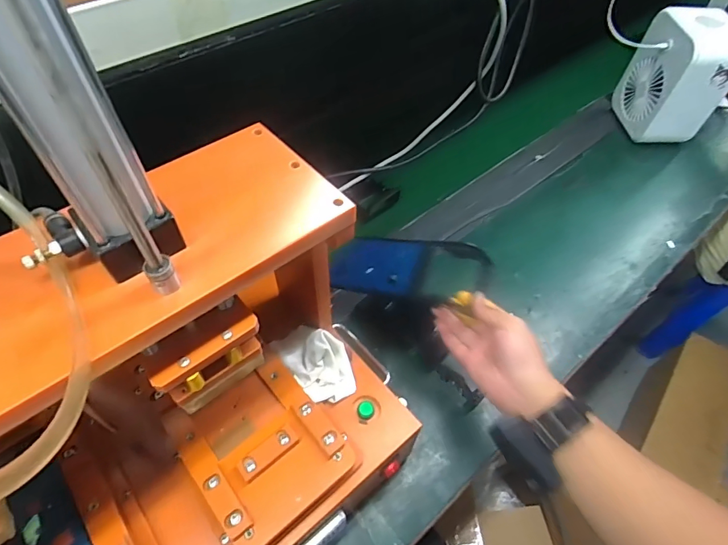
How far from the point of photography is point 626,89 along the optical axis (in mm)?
1025

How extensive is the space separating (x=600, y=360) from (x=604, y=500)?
4.242 ft

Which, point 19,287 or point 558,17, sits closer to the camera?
point 19,287

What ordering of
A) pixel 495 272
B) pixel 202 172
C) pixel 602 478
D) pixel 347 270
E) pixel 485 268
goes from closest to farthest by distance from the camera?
pixel 202 172 → pixel 602 478 → pixel 485 268 → pixel 347 270 → pixel 495 272

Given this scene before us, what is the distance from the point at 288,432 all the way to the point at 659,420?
44.84 inches

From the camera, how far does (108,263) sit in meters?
0.24

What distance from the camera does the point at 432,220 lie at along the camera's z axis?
778mm

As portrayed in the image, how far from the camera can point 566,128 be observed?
1.02 m

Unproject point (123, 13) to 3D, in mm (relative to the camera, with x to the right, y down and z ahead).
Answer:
(-168, -181, 309)

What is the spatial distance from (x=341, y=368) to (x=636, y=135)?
0.94 m

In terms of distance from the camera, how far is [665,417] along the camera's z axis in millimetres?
1140

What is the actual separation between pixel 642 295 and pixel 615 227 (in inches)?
6.10

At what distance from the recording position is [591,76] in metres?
1.04

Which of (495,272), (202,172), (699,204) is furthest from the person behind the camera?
(699,204)

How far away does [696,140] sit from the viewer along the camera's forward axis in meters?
1.09

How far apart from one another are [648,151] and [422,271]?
0.80m

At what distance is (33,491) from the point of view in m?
0.37

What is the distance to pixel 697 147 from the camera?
1107 millimetres

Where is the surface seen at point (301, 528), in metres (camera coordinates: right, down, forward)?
(-0.054, 0.223, 0.388)

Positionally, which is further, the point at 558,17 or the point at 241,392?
the point at 558,17

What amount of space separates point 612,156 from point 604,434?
738 millimetres

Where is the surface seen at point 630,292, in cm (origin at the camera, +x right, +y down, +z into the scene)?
(43.4, 3.3, 73.5)

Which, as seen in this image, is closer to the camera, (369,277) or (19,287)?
(19,287)
